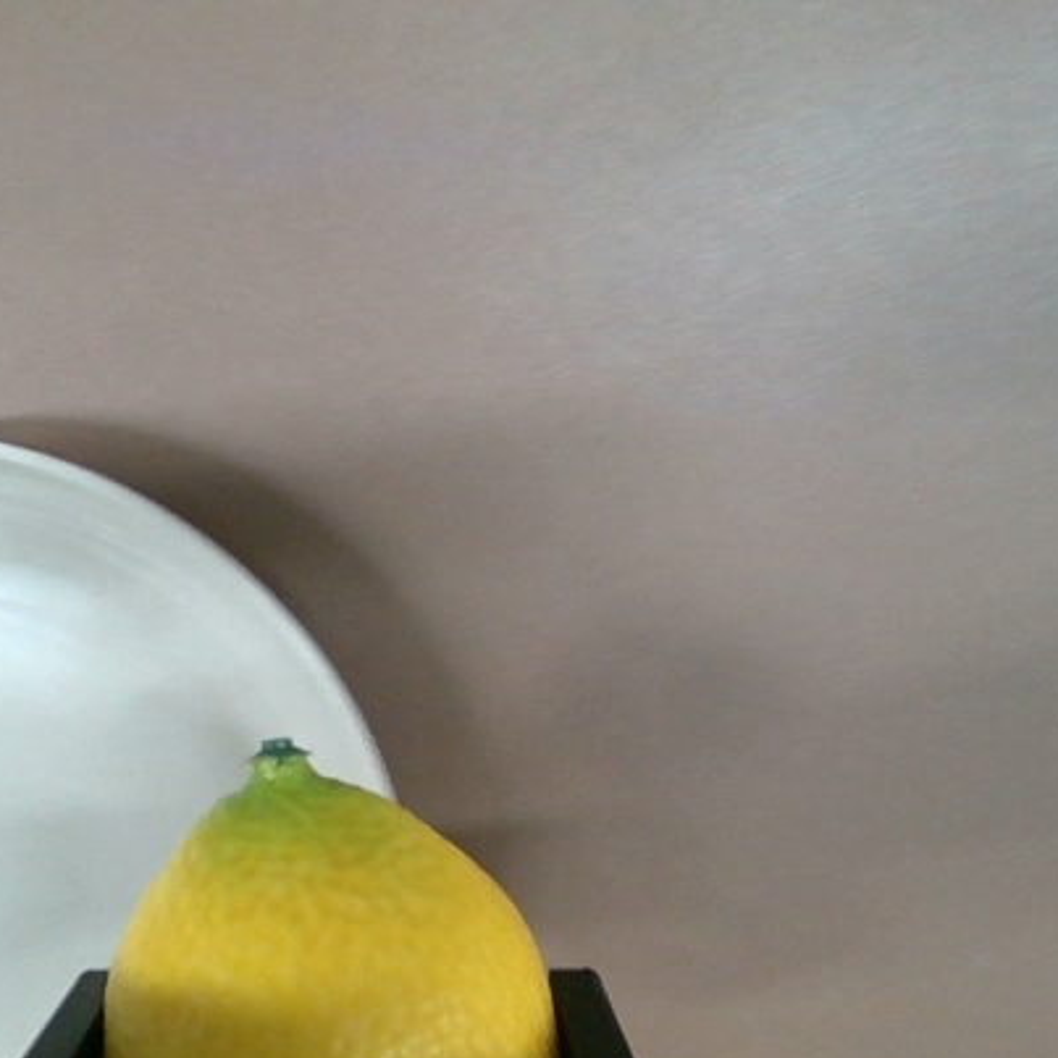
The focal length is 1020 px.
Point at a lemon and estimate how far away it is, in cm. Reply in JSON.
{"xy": [329, 1009], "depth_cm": 11.7}
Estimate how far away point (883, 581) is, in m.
0.212
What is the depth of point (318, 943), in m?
0.122
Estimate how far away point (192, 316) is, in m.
0.209
